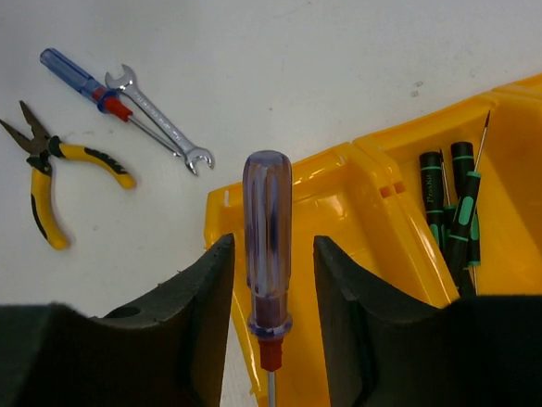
What is the fingertip distance to the green screwdriver at <455, 254> (inches)? Round it. Return JSON. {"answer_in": 7}
Q: lateral offset of the wrench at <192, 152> from the end effector's fingertips. Give it in inches. Round it. Return JSON. Use signs: + is left. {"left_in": 3}
The yellow-black pliers: still ahead of the fingertips after they advance 9.7 inches in the direction they face? Return JSON. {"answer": false}
Is the yellow-black pliers on the gripper's right or left side? Return JSON. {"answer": "left"}
